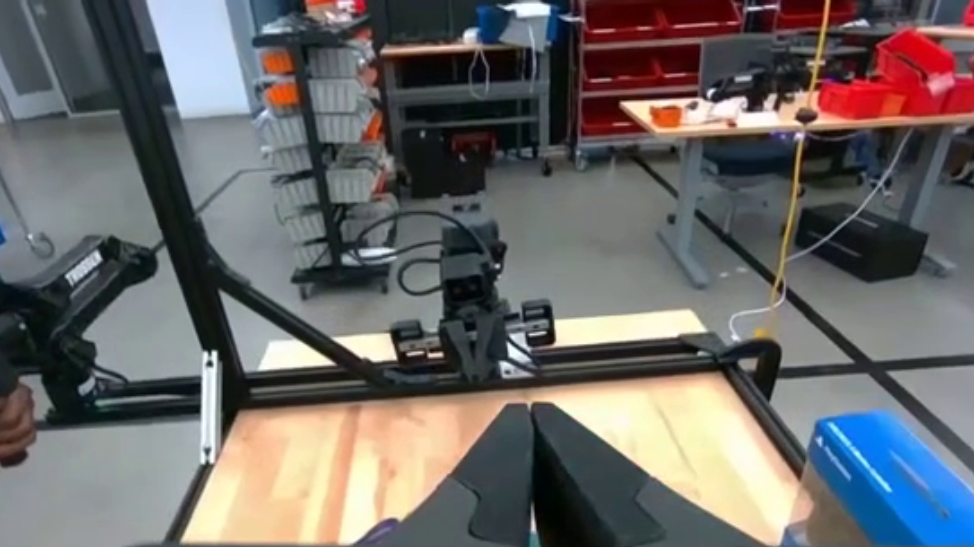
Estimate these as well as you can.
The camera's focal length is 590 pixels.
> What distance lies between the blue box at pixel (908, 503) and the tips of the gripper? Report lengths in centimetres. Number only.
43.6
